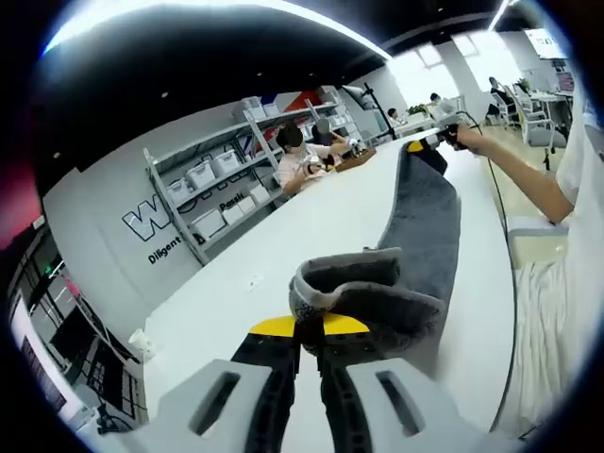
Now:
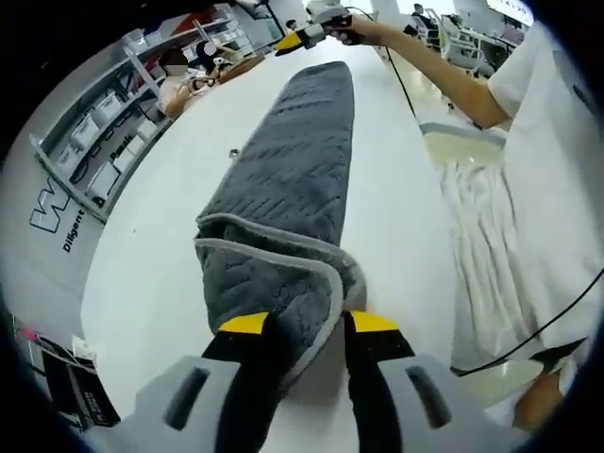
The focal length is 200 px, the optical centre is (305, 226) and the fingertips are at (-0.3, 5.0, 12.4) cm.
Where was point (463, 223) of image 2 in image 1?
[528, 315]
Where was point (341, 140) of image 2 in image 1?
[451, 250]
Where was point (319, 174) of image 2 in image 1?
[435, 278]
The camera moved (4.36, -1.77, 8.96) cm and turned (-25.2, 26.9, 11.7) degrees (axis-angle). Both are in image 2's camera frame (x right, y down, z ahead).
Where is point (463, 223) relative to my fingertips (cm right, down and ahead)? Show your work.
In image 1: (528, 315)
Lens distortion: too large to triangulate
Depth by eye ≈ 19.1 cm
Right of the camera ≈ 19.7 cm
Down from the camera ≈ -0.4 cm
From the fingertips = (right, down, depth) - fingertips = (19.7, -0.4, 19.1) - (-0.3, 5.0, 12.4) = (20.0, -5.4, 6.7) cm
Between the fingers? no
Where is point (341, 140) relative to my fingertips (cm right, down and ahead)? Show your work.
In image 1: (451, 250)
Lens distortion: too large to triangulate
Depth by eye ≈ 23.8 cm
Right of the camera ≈ 4.6 cm
Down from the camera ≈ -11.1 cm
From the fingertips = (right, down, depth) - fingertips = (4.6, -11.1, 23.8) - (-0.3, 5.0, 12.4) = (4.9, -16.1, 11.4) cm
Between the fingers? no
